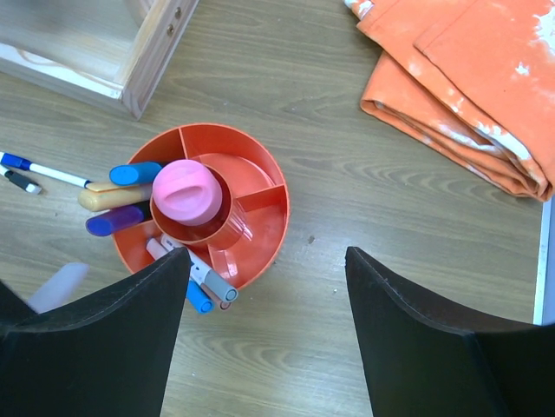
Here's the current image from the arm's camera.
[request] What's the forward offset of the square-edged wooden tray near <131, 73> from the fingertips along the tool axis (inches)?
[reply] 10.0 in
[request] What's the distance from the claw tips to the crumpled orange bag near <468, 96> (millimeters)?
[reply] 330 mm
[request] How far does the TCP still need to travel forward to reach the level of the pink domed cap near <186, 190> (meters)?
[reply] 0.069 m
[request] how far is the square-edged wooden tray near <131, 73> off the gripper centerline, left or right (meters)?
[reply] 0.146 m left
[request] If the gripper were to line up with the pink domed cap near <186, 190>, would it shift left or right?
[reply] left
